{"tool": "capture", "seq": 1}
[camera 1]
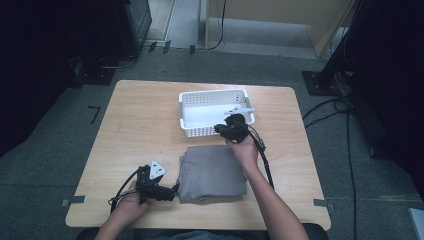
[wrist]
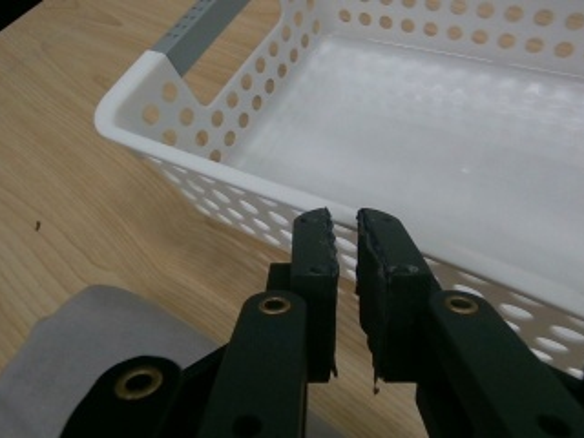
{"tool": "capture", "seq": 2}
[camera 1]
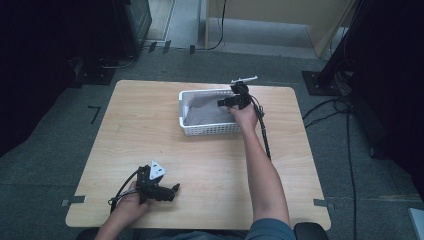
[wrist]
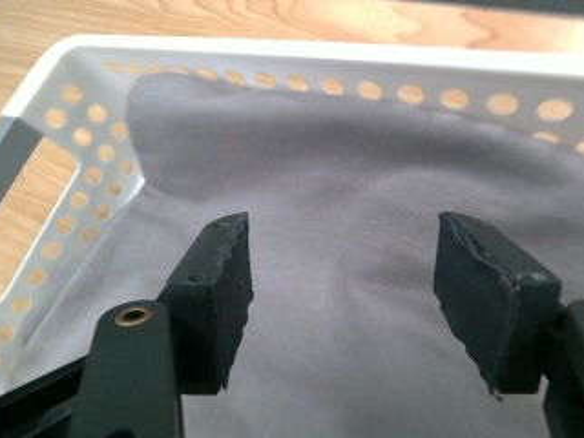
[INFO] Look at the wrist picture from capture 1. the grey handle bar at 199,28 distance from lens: 18.4 cm
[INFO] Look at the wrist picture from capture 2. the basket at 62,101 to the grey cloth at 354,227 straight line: 14.9 cm
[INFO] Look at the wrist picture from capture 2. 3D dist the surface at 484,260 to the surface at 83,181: 19.7 cm
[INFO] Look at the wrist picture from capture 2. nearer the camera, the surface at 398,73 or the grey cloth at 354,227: the surface at 398,73
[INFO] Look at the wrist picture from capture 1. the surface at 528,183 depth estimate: 17.7 cm
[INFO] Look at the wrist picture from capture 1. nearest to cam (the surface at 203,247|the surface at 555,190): the surface at 555,190
